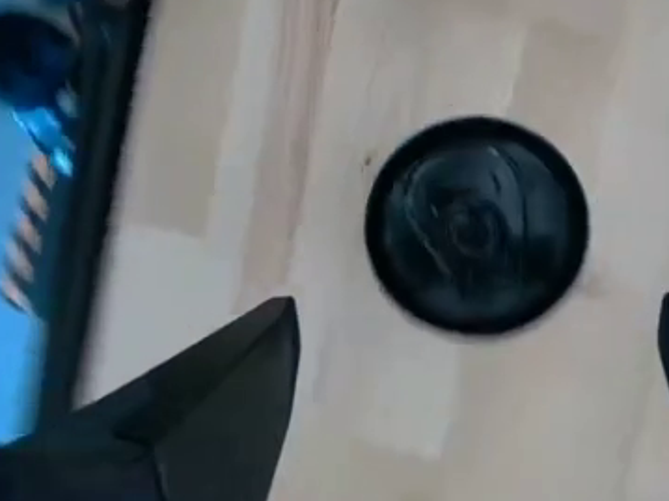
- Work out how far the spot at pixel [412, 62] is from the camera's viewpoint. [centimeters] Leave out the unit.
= 29.7
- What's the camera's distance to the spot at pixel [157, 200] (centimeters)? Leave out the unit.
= 32.7
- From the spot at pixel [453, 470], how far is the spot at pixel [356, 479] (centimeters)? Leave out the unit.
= 5.0
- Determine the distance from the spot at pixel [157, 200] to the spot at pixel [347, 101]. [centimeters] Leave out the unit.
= 11.0
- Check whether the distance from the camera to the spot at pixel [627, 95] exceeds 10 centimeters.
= yes
